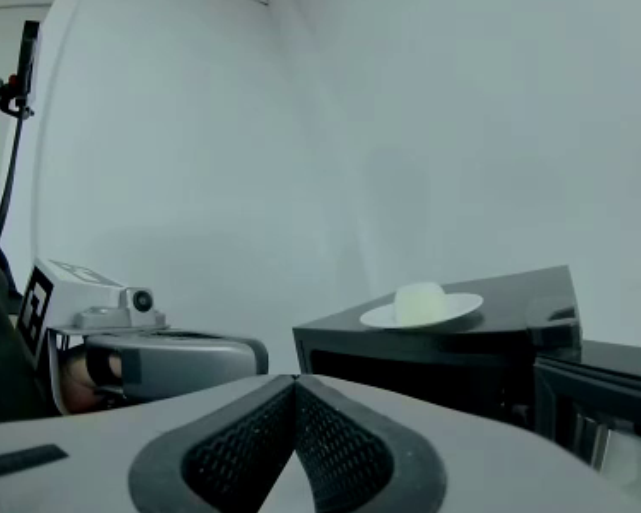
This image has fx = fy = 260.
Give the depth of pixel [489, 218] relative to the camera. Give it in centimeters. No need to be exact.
61 cm
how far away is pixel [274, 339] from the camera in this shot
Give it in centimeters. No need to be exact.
74 cm
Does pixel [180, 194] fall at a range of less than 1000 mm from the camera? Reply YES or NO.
YES
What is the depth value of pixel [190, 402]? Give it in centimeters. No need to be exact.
8 cm
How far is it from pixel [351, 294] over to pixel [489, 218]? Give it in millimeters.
507 mm
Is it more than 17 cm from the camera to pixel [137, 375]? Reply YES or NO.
NO
